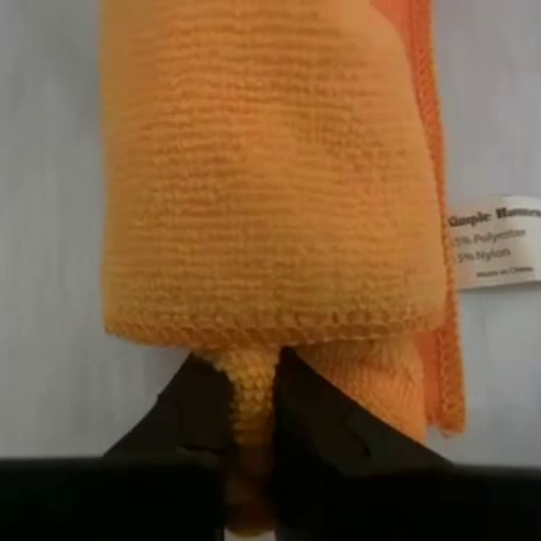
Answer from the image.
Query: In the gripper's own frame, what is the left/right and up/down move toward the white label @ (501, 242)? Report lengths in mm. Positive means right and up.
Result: 62, 21
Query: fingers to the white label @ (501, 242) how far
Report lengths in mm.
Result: 68
